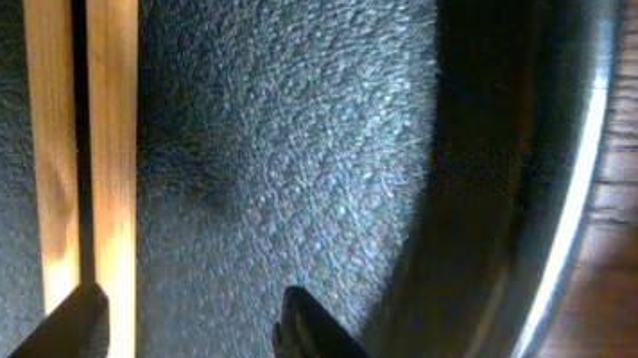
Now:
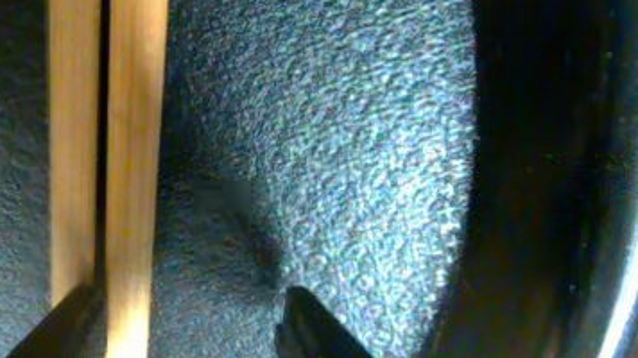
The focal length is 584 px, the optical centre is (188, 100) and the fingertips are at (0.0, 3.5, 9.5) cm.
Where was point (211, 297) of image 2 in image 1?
[193, 227]
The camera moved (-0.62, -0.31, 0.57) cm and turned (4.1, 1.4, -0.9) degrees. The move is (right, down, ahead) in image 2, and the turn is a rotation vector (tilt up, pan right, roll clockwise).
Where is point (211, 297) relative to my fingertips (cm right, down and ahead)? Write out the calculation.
In image 1: (193, 227)
Lens distortion: small
Corrected for the turn = (193, 227) rotated by (-4.1, -1.4, 0.9) degrees = (176, 272)
Shift in x = 176 - 211 = -35 px
Pixels from centre = 176 - 188 = -12 px
Depth = (focal length · move right - pixels from centre · move ahead) / shift = (584 · (-0.62) - (-12) · 0.57) / (-35) = (-362.08 - (-6.84)) / (-35) = -355.24 / (-35) = 10.1 cm
Right of the camera = (x - centre x) · depth / focal length = (211 - 188) · 10.1 / 584 = 0.4 cm
Down from the camera = (y - centre y) · depth / focal length = (297 - 100) · 10.1 / 584 = 3.4 cm
From the fingertips = (right, down, depth) - fingertips = (0.4, 3.4, 10.1) - (0.0, 3.5, 9.5) = (0.4, -0.1, 0.6) cm
Between the fingers? maybe
